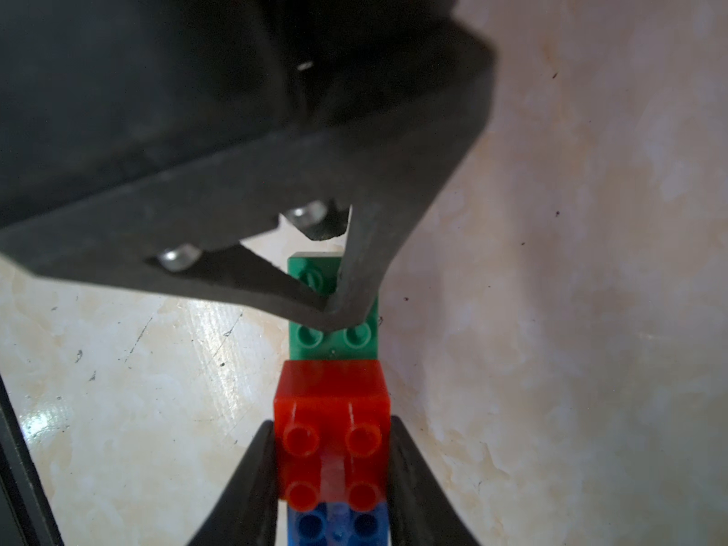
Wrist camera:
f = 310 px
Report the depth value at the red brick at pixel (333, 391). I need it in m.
0.087 m
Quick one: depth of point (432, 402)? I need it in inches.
7.9 in
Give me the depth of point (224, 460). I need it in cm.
18.9 cm
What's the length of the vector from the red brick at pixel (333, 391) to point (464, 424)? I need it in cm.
15.1 cm
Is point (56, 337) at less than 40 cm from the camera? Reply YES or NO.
YES
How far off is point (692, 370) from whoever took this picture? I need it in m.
0.221 m
